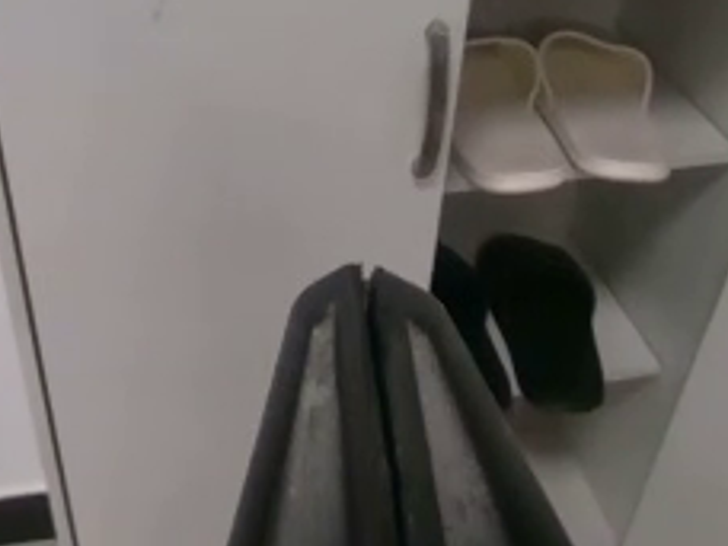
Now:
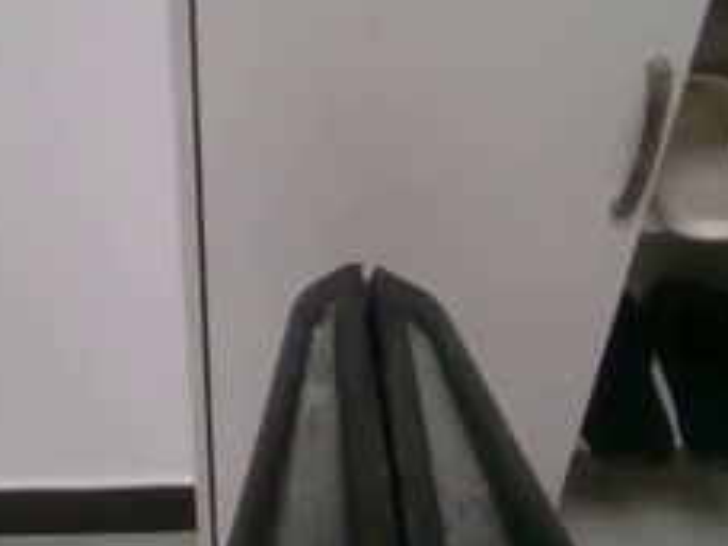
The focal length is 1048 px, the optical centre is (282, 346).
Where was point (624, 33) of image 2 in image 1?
[399, 1]
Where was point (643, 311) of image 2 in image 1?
[474, 269]
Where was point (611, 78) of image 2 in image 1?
[390, 45]
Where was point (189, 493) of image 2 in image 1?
[44, 500]
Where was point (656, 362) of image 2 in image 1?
[490, 316]
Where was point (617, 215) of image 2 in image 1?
[419, 176]
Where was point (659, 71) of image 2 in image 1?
[437, 35]
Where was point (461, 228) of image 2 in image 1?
[272, 202]
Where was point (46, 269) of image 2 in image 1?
out of view
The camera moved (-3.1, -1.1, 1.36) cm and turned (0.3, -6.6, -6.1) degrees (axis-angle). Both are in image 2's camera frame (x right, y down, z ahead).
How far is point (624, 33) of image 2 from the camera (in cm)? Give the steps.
Same point in image 1: (399, 1)
Lens distortion: small
Corrected for the turn = (399, 1) rotated by (-0.3, 6.6, 6.1) degrees = (560, 21)
Disparity in x = 560 − 624 = -64 px
Pixels from centre = 560 − 282 = 278 px
Depth = (focal length × move right − pixels from centre × move ahead) ÷ disparity = (1048 × (-3.1) − 278 × 1.36) ÷ (-64) = (-3248.8 − 378.08) ÷ (-64) = -3626.88 ÷ (-64) = 56.7 cm
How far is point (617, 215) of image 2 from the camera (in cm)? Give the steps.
Same point in image 1: (419, 176)
Lens distortion: small
Corrected for the turn = (419, 176) rotated by (-0.3, 6.6, 6.1) degrees = (561, 200)
Disparity in x = 561 − 617 = -56 px
Pixels from centre = 561 − 282 = 279 px
Depth = (focal length × move right − pixels from centre × move ahead) ÷ disparity = (1048 × (-3.1) − 279 × 1.36) ÷ (-56) = (-3248.8 − 379.44) ÷ (-56) = -3628.24 ÷ (-56) = 64.8 cm
